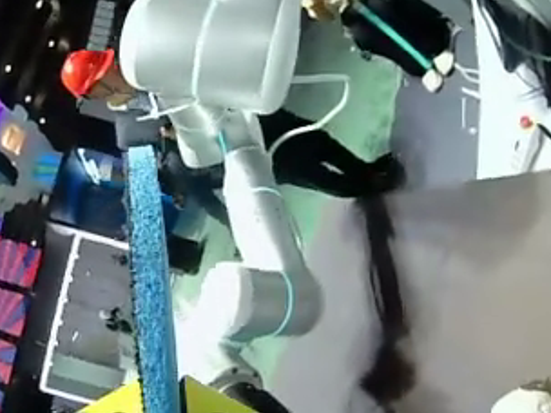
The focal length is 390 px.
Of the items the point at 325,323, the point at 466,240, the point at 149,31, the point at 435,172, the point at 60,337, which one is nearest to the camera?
the point at 149,31

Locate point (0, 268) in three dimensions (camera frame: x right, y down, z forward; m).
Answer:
(-4.633, 1.025, 5.267)

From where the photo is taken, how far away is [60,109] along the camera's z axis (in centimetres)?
567.7

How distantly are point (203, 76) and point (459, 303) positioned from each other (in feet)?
1.574

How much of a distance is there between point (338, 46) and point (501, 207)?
318.8 centimetres

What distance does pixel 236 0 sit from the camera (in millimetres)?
356

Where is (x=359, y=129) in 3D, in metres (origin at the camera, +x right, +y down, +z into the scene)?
(0.606, -0.538, 2.631)

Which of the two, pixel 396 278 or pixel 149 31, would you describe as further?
pixel 396 278

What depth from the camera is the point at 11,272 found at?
17.558 feet

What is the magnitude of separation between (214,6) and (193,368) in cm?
42.2

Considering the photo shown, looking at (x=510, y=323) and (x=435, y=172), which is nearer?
(x=510, y=323)

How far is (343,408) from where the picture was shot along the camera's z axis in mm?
684

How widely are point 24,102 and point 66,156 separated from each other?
1.287m

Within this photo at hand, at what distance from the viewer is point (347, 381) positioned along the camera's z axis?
2.342 feet

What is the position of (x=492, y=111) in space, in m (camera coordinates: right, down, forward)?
(0.545, -0.236, 0.818)

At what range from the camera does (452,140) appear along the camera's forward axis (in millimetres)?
1694

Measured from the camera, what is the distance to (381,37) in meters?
1.807

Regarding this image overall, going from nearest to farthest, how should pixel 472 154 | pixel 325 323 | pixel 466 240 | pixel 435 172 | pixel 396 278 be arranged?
pixel 466 240 < pixel 396 278 < pixel 325 323 < pixel 472 154 < pixel 435 172

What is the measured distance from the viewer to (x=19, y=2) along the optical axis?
4.890 m

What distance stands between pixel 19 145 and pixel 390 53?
6.091 m

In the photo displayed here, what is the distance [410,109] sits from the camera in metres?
2.088

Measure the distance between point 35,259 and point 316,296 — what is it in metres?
6.555

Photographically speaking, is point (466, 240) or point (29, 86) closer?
point (466, 240)
